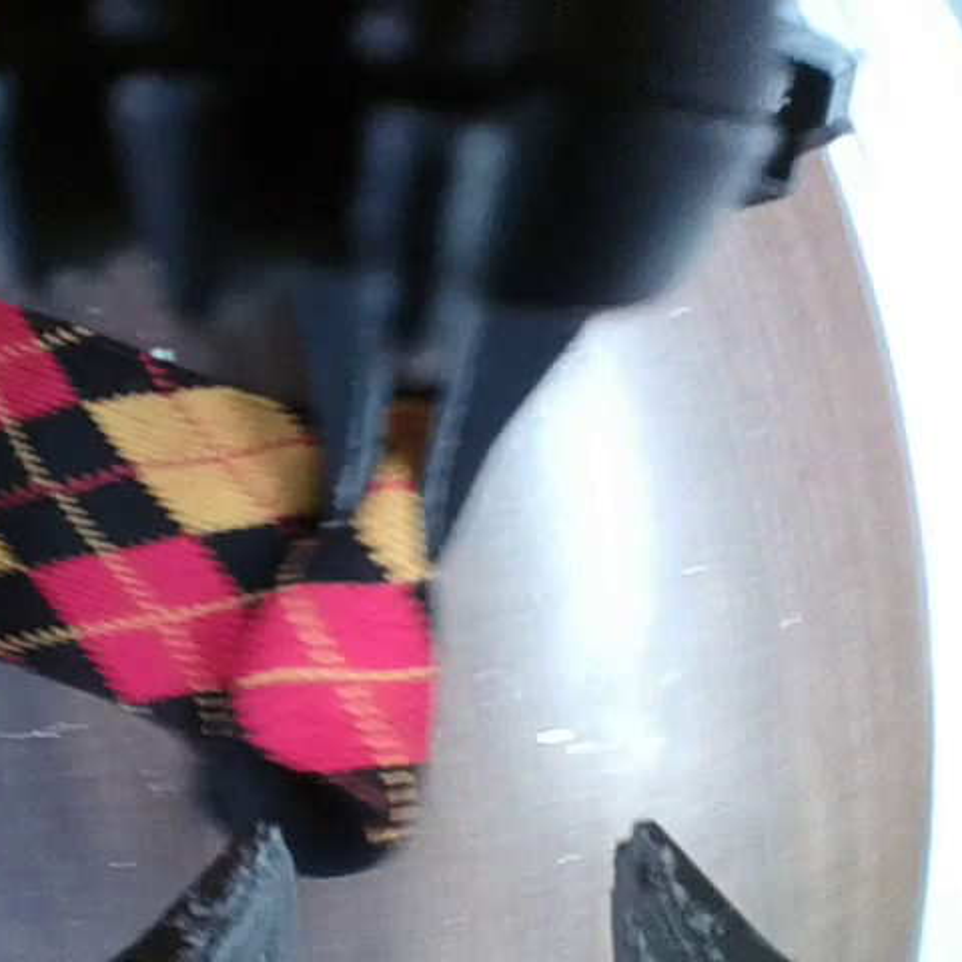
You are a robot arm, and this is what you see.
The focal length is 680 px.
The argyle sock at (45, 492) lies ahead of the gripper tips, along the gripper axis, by 2.2 in.
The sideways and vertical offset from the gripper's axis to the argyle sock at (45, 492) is 3.5 in to the left and 1.4 in up.
